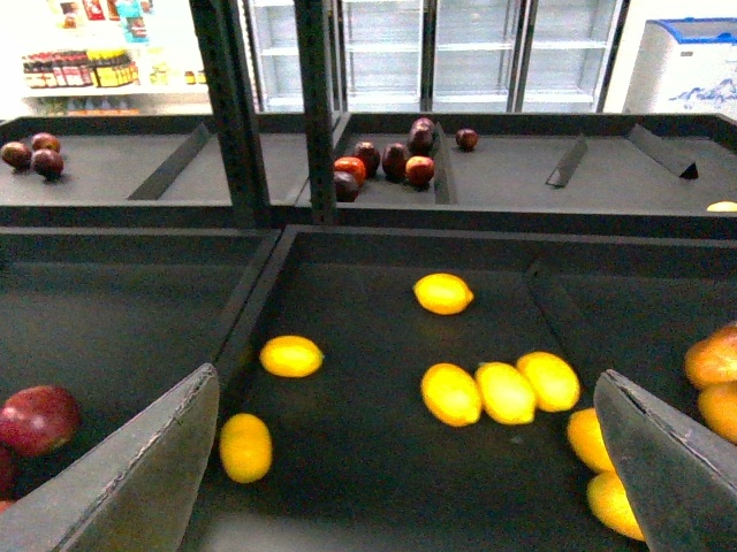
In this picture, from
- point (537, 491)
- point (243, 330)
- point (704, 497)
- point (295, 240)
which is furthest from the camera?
point (295, 240)

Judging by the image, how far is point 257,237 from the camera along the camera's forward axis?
34.45 inches

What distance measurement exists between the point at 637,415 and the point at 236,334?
61.4 cm

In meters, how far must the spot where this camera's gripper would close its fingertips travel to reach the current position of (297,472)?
0.481

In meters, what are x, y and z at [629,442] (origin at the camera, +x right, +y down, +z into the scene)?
(0.051, 0.031, 0.088)

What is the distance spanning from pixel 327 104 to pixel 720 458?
795mm

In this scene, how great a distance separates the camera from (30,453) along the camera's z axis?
1.687 feet

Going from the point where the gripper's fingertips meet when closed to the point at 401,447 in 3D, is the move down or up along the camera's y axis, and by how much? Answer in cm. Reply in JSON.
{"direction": "down", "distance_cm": 18.0}

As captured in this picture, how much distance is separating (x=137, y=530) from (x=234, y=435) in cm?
46.8

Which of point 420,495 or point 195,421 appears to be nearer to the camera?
point 195,421

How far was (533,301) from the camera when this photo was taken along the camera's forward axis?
78.7cm

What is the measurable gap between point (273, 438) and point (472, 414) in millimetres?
248

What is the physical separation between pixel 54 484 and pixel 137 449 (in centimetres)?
1.1

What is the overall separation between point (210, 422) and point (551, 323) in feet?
2.342

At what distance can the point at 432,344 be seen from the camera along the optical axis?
70.8cm

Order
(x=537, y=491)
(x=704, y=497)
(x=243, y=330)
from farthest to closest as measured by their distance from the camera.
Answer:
(x=243, y=330) > (x=537, y=491) > (x=704, y=497)

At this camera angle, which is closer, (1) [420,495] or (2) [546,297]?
(1) [420,495]

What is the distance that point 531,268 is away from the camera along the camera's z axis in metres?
0.848

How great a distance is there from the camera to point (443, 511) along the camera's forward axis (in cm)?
48.5

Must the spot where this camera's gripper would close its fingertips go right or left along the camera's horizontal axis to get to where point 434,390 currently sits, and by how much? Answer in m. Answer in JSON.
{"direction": "right", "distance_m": 0.076}

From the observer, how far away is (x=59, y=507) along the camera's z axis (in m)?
0.061

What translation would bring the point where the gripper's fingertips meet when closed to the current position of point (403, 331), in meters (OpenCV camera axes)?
(0.048, 0.058, 0.635)

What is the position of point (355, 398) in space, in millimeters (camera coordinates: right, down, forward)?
(-19, 159, 624)

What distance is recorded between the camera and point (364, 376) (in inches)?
25.82

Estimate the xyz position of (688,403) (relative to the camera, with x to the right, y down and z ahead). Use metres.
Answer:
(0.411, 0.157, 0.585)

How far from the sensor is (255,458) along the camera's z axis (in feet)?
1.628

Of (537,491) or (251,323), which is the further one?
(251,323)
